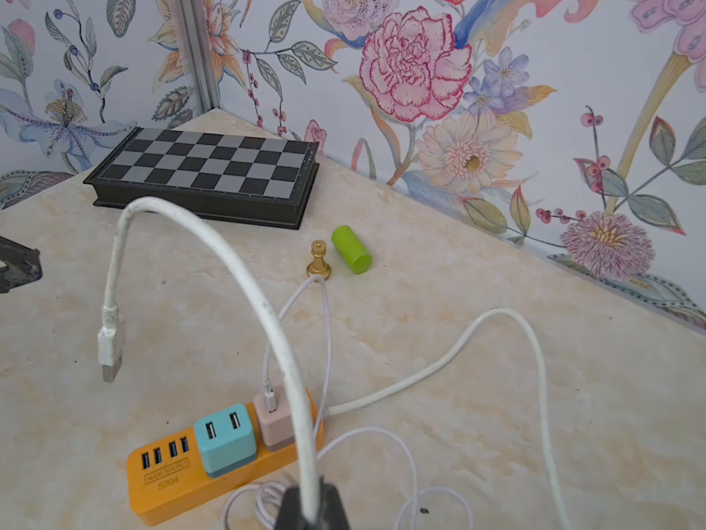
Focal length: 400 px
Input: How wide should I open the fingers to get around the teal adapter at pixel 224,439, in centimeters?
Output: The teal adapter at pixel 224,439 measures 4 cm across.
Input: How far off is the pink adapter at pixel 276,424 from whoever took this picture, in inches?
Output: In this image, the depth of the pink adapter at pixel 276,424 is roughly 12 in.
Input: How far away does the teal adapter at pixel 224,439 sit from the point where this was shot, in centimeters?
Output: The camera is separated from the teal adapter at pixel 224,439 by 29 cm.
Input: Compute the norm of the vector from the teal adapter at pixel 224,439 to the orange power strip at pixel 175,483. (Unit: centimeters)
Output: Straight-line distance, the teal adapter at pixel 224,439 to the orange power strip at pixel 175,483: 6 cm.
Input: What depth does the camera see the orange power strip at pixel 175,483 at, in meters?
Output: The orange power strip at pixel 175,483 lies at roughly 0.31 m from the camera.
